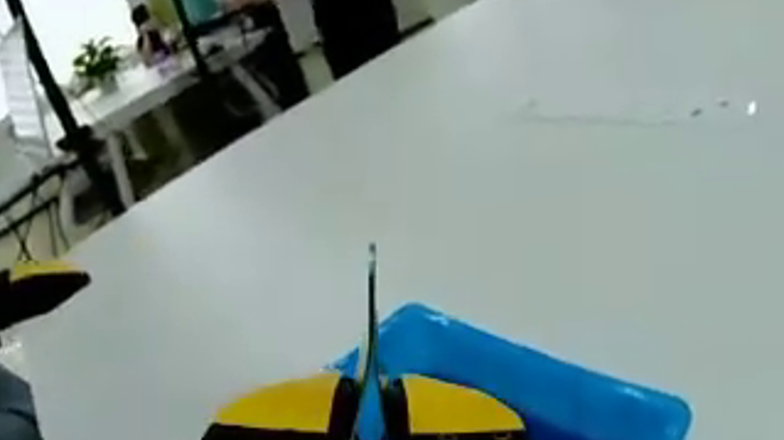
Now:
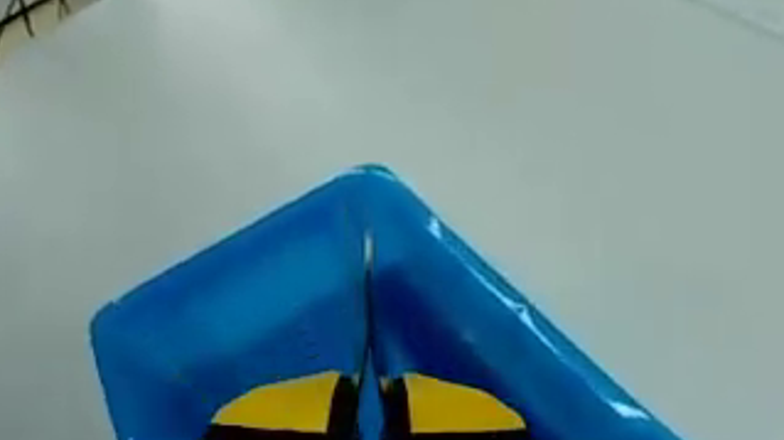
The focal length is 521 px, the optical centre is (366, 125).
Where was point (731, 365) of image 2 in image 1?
[692, 356]
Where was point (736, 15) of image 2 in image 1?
[646, 119]
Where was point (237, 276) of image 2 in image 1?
hidden
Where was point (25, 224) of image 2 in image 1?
[119, 417]
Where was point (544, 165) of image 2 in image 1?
[525, 278]
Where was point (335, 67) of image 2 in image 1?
[347, 250]
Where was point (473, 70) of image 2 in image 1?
[454, 226]
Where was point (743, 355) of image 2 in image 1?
[699, 347]
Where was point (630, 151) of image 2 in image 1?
[584, 249]
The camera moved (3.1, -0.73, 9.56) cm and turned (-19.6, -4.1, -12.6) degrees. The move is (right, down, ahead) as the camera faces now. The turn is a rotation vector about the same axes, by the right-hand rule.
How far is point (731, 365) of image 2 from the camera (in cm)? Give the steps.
Match in image 1: (692, 356)
Lens distortion: too large to triangulate
Depth by eye: about 14.1 cm
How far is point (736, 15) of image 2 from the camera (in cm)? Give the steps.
Match in image 1: (646, 119)
Lens distortion: too large to triangulate
Depth by eye: about 31.2 cm
